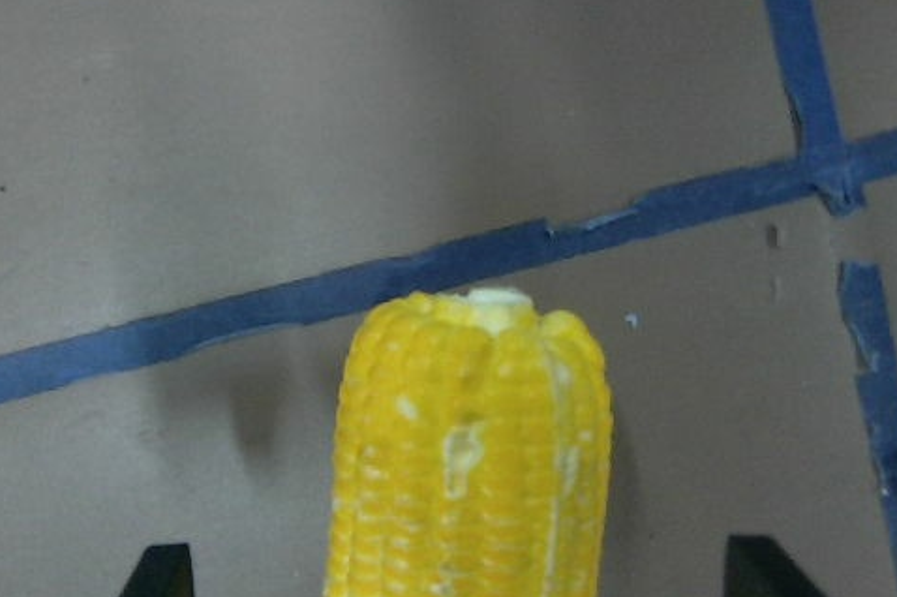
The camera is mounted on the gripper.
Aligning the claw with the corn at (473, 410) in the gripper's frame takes 3mm right and 32mm up.
